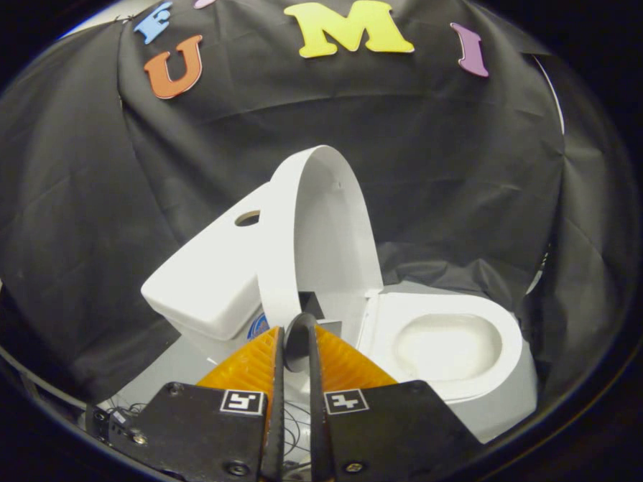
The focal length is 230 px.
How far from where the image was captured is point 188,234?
109.7cm

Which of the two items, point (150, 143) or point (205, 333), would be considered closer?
point (205, 333)

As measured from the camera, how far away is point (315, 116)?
73.4 centimetres

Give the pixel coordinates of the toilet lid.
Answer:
(325, 241)

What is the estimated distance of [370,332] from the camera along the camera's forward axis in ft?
1.47

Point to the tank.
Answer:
(207, 284)

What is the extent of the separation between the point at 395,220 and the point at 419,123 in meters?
0.50

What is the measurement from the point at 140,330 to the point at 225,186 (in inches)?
39.08

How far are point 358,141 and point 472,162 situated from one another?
52.6 centimetres

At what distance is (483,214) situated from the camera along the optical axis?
903 millimetres

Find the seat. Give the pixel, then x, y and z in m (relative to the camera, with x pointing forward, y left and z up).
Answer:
[444,313], at (0.474, -0.300, -0.198)

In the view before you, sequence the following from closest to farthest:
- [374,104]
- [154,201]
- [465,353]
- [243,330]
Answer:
[243,330] < [465,353] < [374,104] < [154,201]

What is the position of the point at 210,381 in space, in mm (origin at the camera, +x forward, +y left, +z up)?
(75, 47, -72)

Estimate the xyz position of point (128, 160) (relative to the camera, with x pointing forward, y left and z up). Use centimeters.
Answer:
(73.3, 89.7, 43.9)

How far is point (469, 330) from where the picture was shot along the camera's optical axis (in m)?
0.47

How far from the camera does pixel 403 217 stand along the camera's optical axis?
3.306 ft

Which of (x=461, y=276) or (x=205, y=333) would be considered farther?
(x=461, y=276)

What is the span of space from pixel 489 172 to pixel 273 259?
1.09m

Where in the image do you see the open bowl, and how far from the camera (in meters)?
(447, 349), 0.494 meters

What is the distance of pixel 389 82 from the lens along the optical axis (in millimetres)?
608

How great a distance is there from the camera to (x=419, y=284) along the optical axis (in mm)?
1194
